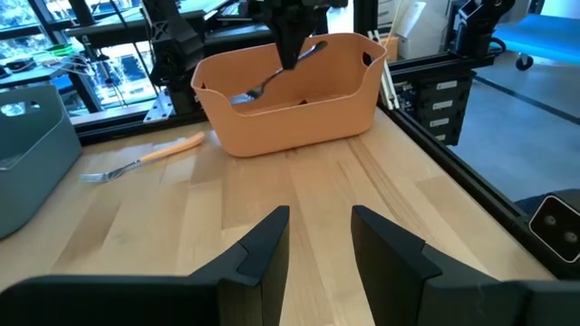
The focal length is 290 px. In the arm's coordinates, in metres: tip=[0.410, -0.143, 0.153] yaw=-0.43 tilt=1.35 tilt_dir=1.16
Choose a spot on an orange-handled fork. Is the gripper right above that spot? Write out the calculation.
Orange-handled fork: pixel (145, 158)
Spot straight below the gripper: below the picture
Offset right in the picture: about -0.266 m
Offset up in the picture: about 0.324 m
Picture right, in the arm's axes = (cos(yaw), sin(yaw)) = (cos(-0.43), sin(-0.43)) = (0.909, -0.417)
Picture up, in the arm's axes = (-sin(yaw), cos(yaw)) = (0.417, 0.909)
Move = offset right * picture right + offset up * picture up = -0.266 * (0.909, -0.417) + 0.324 * (0.417, 0.909) = (-0.107, 0.405) m
New position = tip + move = (0.410, -0.143) + (-0.107, 0.405) = (0.303, 0.262) m
Distance to move = sqrt((-0.107)^2 + 0.405^2) = 0.419 m
Lined up (within 0.02 m)? 0.419 >= 0.02, so no
